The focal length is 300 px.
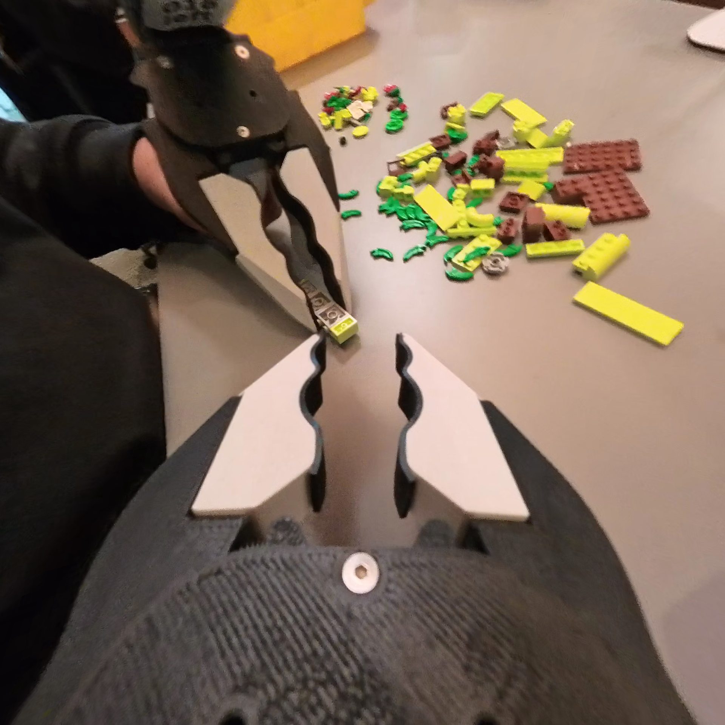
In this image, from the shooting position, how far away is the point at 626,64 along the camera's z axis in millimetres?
279

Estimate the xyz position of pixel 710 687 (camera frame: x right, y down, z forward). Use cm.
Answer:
(11.7, 10.9, 10.2)

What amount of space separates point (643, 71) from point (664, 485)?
14.10 inches

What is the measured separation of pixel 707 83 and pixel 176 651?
0.447 metres

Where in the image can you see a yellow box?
[298, 27]

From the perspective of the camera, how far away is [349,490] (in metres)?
0.157

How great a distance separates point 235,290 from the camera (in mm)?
248

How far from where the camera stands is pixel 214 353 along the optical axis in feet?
0.724

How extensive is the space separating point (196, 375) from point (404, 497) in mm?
189

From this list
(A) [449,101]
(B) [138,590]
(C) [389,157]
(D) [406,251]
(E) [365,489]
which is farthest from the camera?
(A) [449,101]

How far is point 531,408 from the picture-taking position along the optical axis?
0.515 feet

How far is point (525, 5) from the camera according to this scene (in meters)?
0.380

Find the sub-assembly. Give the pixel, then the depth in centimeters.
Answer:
(333, 318), 19.4 centimeters

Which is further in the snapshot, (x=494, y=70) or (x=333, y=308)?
(x=494, y=70)

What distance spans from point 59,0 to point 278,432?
1.001 metres

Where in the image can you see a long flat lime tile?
(627, 313)

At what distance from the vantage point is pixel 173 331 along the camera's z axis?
24.1 cm

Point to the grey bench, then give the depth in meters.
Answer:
[510, 392], 0.163 meters

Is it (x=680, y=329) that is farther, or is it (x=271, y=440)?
(x=680, y=329)

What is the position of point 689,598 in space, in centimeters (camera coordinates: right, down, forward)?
(12.2, 8.8, 11.3)

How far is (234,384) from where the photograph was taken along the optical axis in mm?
204
